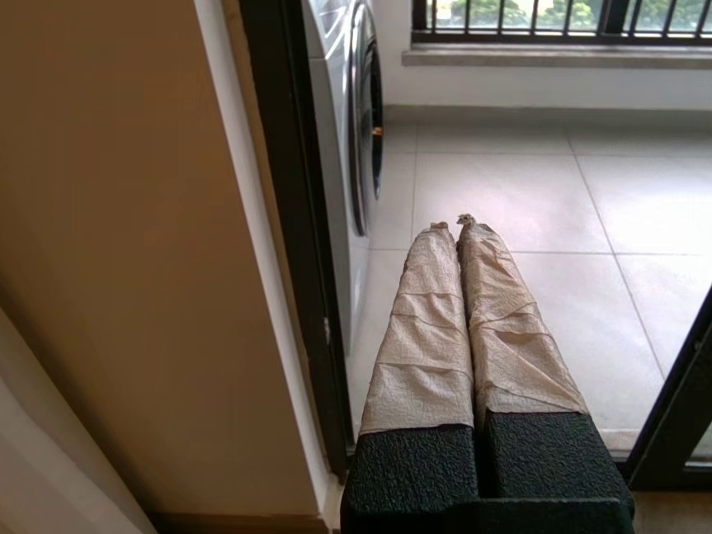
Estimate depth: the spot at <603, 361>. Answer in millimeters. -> 1279 millimeters
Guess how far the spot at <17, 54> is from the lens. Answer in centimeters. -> 48.7 centimeters
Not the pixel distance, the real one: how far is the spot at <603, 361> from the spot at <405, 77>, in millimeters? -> 1559 millimeters
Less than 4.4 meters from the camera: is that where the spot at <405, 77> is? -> yes
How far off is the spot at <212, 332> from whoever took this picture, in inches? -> 27.0 inches
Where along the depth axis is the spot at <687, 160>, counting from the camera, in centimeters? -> 191.1 centimeters
